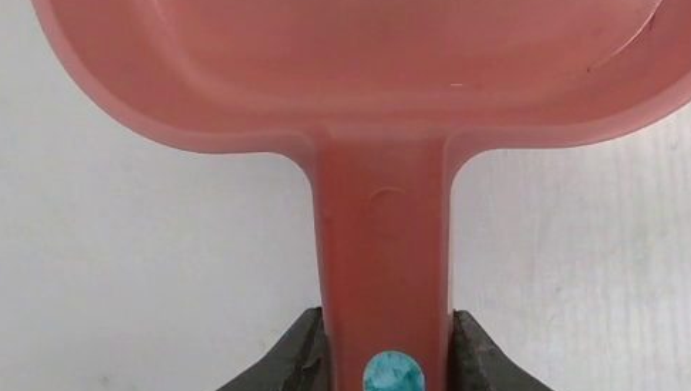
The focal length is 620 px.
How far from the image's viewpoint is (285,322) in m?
0.290

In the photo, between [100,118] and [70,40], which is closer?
[70,40]

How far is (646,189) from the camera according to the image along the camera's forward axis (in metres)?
0.232

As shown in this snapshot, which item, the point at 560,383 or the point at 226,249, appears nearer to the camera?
the point at 560,383

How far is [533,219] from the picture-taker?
24.7 cm

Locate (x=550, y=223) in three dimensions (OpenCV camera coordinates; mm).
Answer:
(85, 12, 246)

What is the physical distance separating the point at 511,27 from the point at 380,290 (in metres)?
0.066

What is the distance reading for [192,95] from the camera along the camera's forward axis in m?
0.133

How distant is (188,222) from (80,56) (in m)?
0.178

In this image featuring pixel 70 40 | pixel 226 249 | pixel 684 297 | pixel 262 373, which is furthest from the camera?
pixel 226 249

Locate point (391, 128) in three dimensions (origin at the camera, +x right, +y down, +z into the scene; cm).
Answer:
(0.9, -1.2, 11.4)

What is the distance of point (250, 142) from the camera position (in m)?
0.120

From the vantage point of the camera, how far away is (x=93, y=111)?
0.301 meters

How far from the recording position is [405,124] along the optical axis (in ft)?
0.376

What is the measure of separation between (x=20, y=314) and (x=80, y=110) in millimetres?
117

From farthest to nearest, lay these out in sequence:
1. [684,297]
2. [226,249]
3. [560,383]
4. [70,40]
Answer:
[226,249], [560,383], [684,297], [70,40]

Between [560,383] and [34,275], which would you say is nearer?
[560,383]

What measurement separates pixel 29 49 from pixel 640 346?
30.4cm

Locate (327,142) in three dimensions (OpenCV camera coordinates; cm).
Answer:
(-0.3, -0.9, 11.5)

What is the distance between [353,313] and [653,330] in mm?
177

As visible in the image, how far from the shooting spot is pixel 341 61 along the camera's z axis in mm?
144

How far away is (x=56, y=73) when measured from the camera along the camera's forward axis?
0.992 feet

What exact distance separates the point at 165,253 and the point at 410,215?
21.3 centimetres
